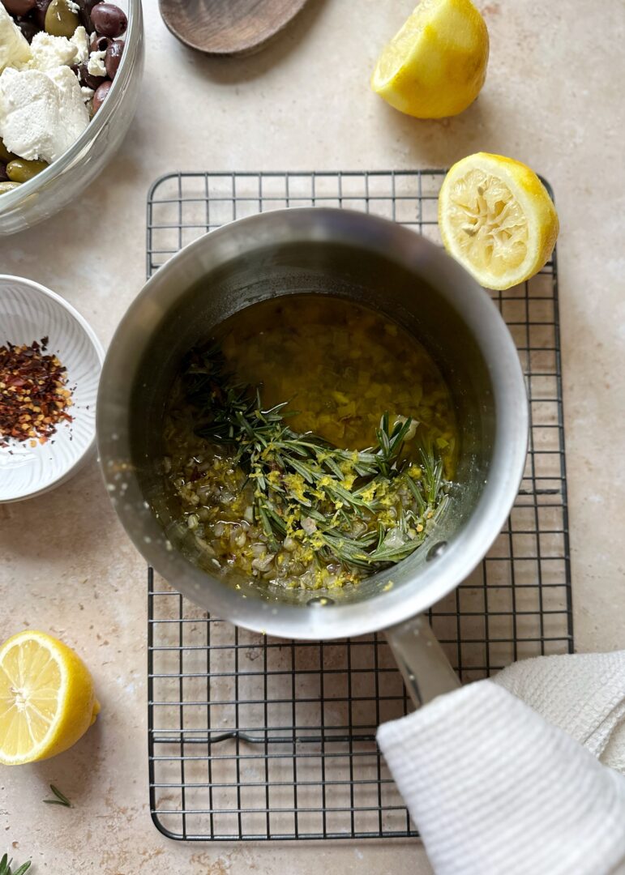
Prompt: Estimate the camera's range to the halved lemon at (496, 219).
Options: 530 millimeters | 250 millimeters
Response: 530 millimeters

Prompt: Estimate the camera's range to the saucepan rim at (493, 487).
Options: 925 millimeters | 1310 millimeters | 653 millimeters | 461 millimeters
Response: 461 millimeters

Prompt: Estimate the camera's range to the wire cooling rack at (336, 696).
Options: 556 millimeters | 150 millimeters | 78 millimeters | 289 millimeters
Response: 556 millimeters

